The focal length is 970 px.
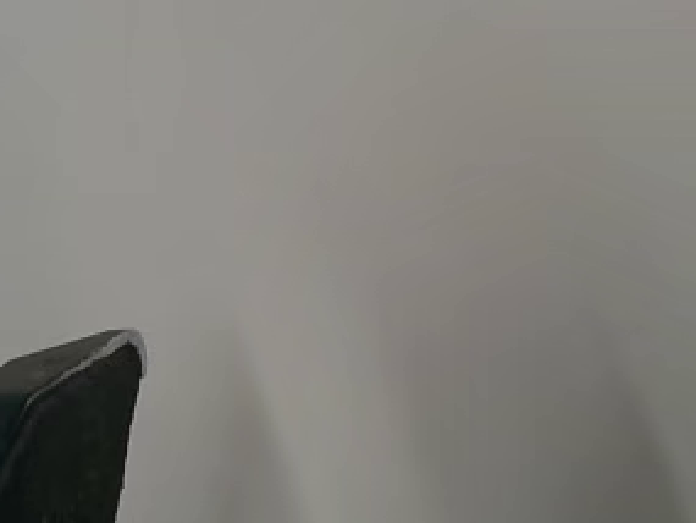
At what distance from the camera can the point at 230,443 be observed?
140 mm

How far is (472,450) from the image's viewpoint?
13.5 cm

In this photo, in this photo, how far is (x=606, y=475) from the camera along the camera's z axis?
12.9 cm

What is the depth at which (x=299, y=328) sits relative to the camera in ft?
0.479

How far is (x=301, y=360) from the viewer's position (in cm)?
14.4

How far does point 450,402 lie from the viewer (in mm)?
138

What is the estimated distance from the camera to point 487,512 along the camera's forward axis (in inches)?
5.16

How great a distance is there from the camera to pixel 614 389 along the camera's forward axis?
13.3 centimetres
